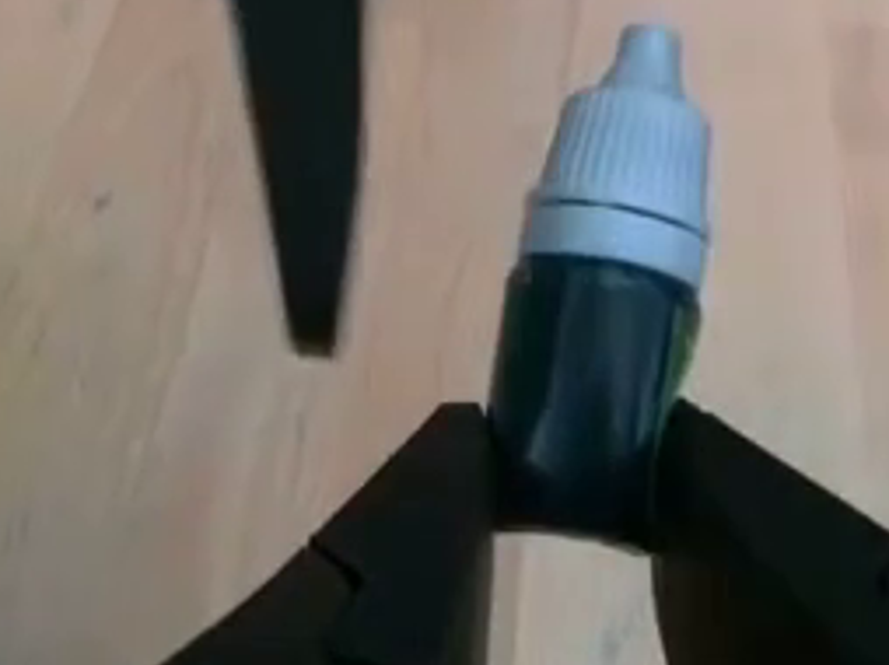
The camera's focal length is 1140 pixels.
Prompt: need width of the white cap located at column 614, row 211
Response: 1.4 centimeters.

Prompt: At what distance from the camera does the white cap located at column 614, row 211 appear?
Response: 9.9 centimeters.

